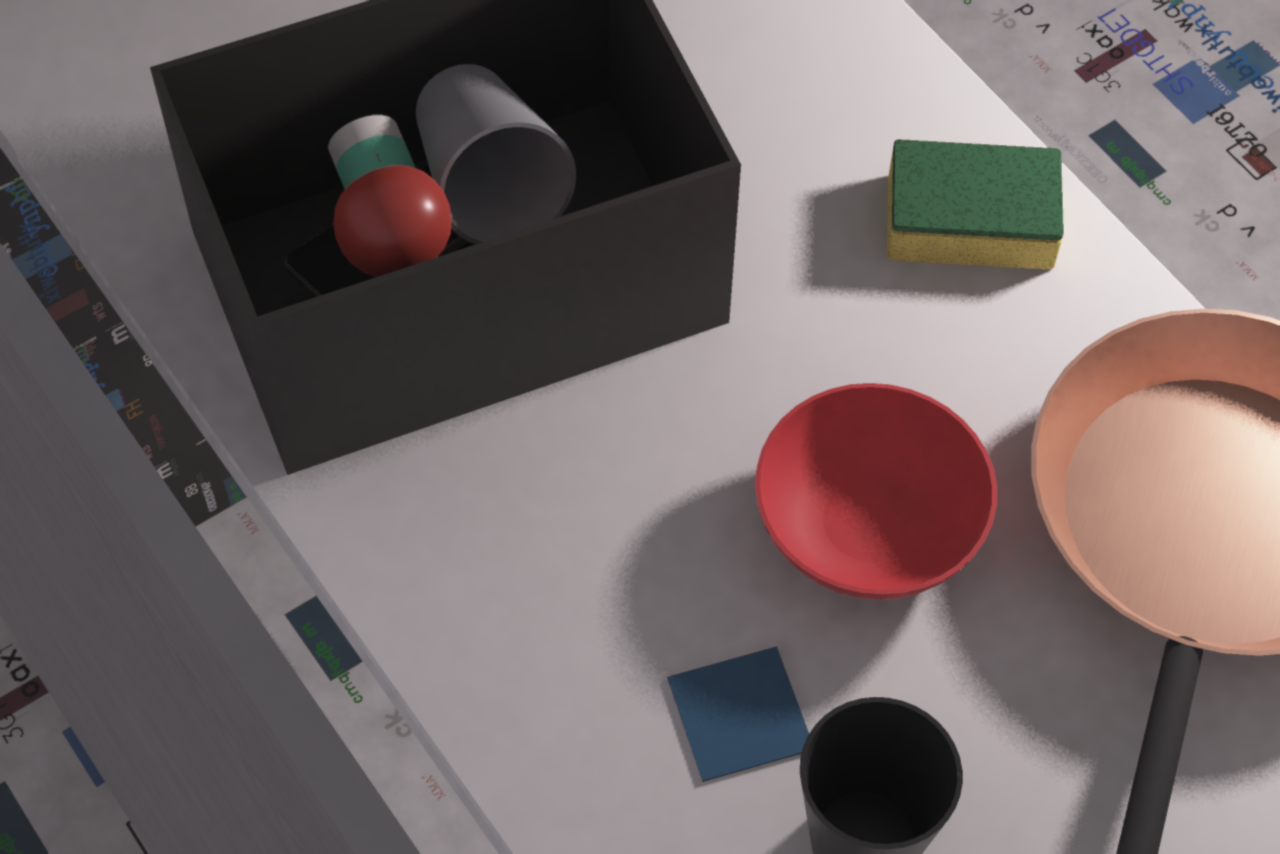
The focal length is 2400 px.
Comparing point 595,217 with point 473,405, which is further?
point 473,405

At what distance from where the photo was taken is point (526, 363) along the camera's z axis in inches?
58.79

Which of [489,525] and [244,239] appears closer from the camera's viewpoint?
[489,525]

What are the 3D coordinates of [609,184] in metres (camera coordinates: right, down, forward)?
(-0.020, -0.162, 1.603)

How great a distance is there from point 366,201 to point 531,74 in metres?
0.244

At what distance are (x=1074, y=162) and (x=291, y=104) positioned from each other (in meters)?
1.408

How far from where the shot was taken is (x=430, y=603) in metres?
1.446

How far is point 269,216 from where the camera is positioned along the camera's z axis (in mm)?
1587

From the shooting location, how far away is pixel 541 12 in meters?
1.533

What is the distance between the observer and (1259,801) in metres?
1.386

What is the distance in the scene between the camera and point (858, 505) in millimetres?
1479

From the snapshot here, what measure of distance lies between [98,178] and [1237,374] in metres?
0.759

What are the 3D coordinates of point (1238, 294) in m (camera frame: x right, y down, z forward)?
(0.657, -0.145, 2.631)

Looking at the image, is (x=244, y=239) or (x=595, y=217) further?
(x=244, y=239)

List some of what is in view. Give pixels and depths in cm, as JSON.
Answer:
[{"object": "tile", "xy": [739, 713], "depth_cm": 140.8}]

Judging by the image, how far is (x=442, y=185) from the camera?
143.2cm

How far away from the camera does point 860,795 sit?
1381 millimetres

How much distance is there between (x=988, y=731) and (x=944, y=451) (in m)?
0.179
